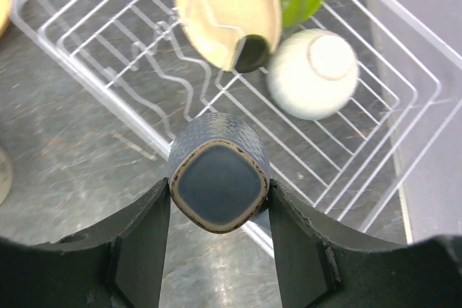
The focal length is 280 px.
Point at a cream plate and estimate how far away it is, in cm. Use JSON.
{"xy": [229, 28], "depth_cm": 34.6}
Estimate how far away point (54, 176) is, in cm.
35.3
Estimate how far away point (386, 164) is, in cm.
40.9
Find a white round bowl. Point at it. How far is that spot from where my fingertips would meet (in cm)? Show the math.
Where the fingertips would meet: pixel (220, 186), depth: about 15.0 cm
White round bowl: pixel (312, 74), depth: about 32.0 cm
Forward = object depth - fingertip depth = 32.0 - 15.0 = 17.0 cm
Right of the fingertips: about 10.4 cm
Down from the fingertips: about -11.0 cm
Straight-line distance = sqrt(forward^2 + right^2 + down^2) = sqrt(17.0^2 + 10.4^2 + (-11.0)^2) = 22.8 cm
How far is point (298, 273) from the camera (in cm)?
9.0
